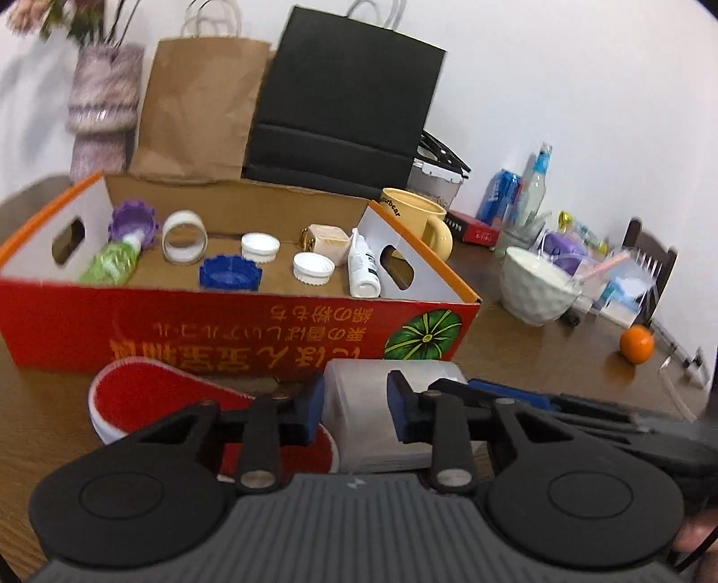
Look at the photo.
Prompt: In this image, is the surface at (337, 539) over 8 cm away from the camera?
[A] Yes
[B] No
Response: B

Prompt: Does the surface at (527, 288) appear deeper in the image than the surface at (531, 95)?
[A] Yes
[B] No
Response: B

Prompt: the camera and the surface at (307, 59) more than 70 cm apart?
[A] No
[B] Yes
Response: A

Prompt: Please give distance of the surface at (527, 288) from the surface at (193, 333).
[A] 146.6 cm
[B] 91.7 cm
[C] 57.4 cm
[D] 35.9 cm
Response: D

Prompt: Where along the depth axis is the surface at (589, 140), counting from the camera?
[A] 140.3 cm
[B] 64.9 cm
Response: B

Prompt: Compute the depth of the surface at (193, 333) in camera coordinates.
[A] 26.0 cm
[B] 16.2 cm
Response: B

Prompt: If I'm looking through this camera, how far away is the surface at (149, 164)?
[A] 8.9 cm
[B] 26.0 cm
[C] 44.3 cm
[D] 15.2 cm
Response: C

